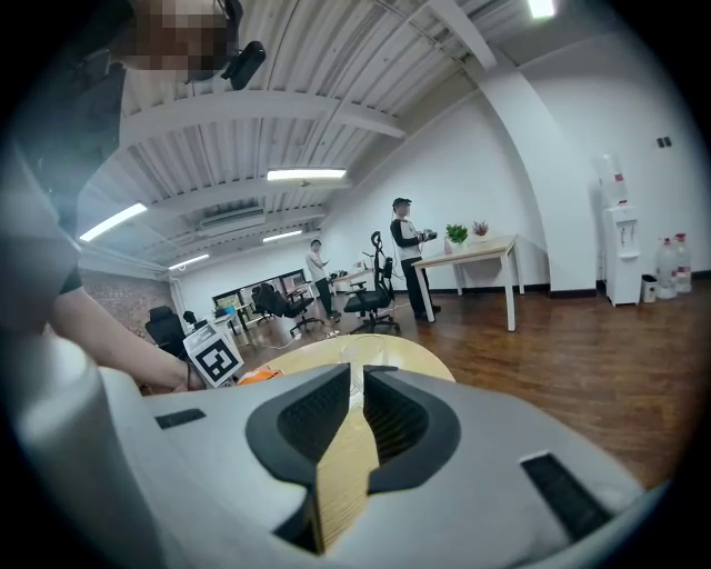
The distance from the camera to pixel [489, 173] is 1.5 meters.
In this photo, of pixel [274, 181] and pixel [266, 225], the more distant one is pixel [266, 225].
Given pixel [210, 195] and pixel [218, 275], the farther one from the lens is pixel [218, 275].
